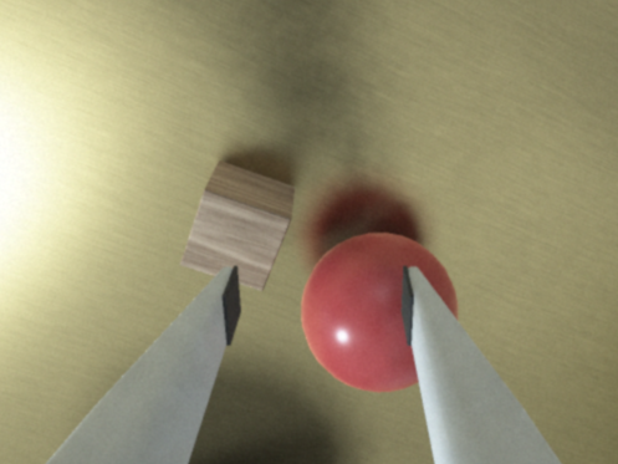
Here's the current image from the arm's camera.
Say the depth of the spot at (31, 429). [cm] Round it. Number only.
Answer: 27
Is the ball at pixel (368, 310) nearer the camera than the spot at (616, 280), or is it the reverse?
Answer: ball at pixel (368, 310)
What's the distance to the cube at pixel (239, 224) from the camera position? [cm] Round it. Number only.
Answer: 19
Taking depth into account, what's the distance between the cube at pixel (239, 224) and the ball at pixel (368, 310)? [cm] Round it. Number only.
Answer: 5
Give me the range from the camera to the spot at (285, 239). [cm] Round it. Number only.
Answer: 22
